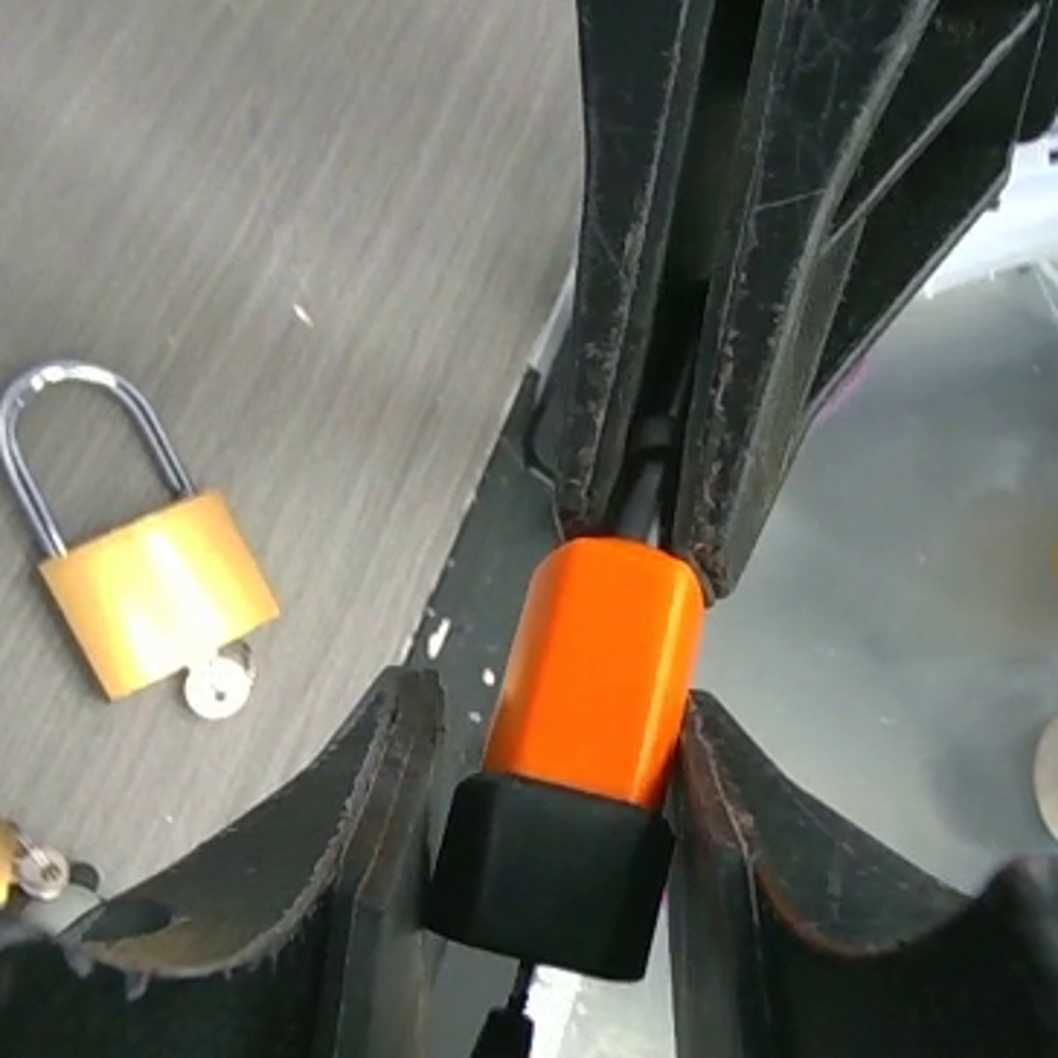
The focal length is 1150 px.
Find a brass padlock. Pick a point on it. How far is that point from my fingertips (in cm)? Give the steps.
Where the fingertips would meet: pixel (552, 695), depth ≈ 14.9 cm
Brass padlock: pixel (164, 591), depth ≈ 37.9 cm
Ahead = object depth - fingertip depth = 37.9 - 14.9 = 23.0 cm
Right of the fingertips ≈ -13.5 cm
Down from the fingertips ≈ -0.6 cm
Straight-line distance = √(ahead² + right² + down²) = √(23.0² + (-13.5)² + (-0.6)²) = 26.7 cm
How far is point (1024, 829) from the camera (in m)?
0.675
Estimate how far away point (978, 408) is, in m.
0.708
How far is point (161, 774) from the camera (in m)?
0.387
